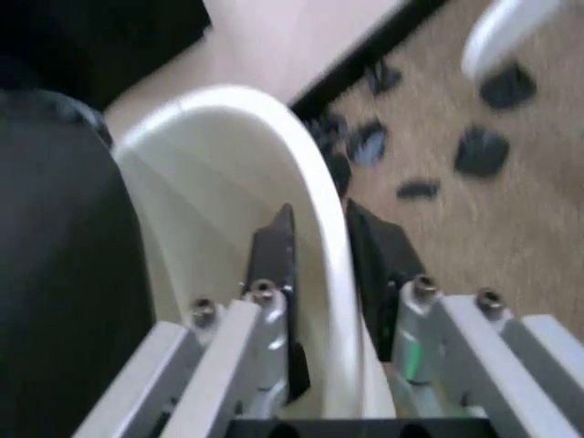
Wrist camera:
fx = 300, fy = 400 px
Q: How far into the scene is the spot at (x=523, y=57), counting from the camera, in cm? Digits only.
A: 40.1
Q: How far does the spot at (x=499, y=80) lie from the point of view of this shot, in cm? Digits only.
A: 40.3
Q: Is the spot at (x=293, y=43) at less than 30 cm from the camera? Reply YES or NO.
A: NO
Q: How far away does the spot at (x=524, y=287) sit from the point where this was shot, in cm? Digits only.
A: 30.0
